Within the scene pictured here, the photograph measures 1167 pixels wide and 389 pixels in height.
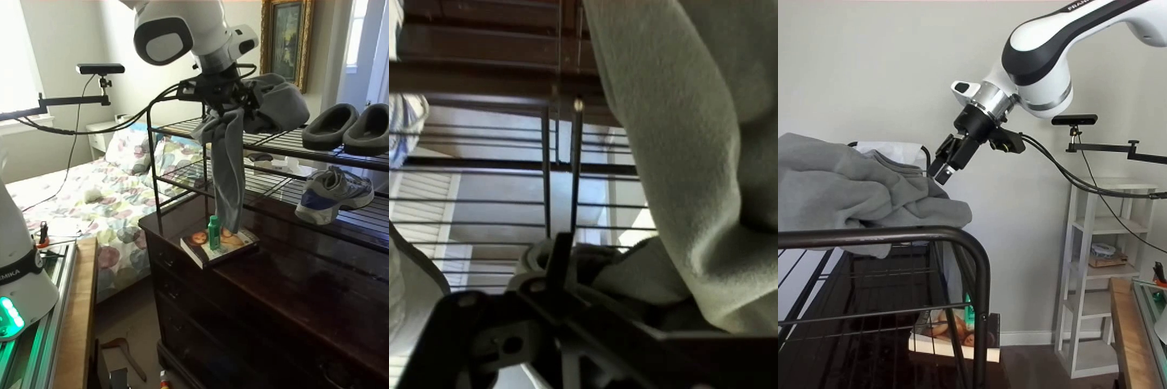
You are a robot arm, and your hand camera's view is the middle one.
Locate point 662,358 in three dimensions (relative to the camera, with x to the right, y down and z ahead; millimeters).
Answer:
(16, 32, 78)

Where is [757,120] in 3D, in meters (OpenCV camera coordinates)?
(0.072, -0.030, 0.159)

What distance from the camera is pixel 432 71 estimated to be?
170mm

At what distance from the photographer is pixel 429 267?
0.319m

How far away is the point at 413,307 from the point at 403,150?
0.610 feet

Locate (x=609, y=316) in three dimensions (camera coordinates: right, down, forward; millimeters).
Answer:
(6, 29, 94)

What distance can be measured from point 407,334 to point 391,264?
8.2 cm

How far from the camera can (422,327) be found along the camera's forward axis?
318 millimetres

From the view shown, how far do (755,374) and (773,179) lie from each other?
0.328 ft

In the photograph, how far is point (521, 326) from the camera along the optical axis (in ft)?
0.371

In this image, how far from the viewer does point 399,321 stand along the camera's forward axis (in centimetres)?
27.8

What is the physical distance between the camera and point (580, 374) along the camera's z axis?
99 millimetres

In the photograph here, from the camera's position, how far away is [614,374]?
8.0 cm

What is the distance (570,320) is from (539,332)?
0.087ft

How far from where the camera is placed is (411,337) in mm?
307

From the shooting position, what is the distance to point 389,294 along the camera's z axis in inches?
9.92
